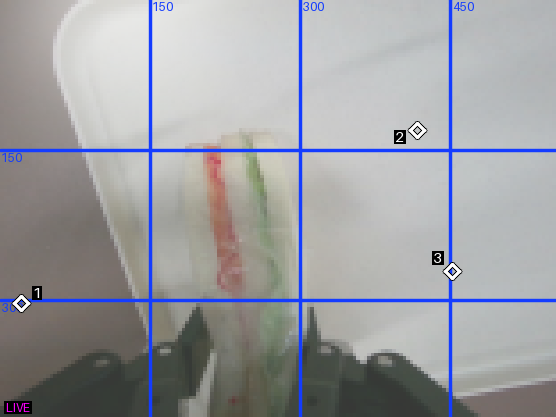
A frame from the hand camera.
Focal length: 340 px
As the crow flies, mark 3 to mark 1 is 27.1 centimeters.
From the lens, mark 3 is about 20.4 centimeters away.
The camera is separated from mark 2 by 18.6 centimeters.
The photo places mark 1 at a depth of 21.4 centimeters.
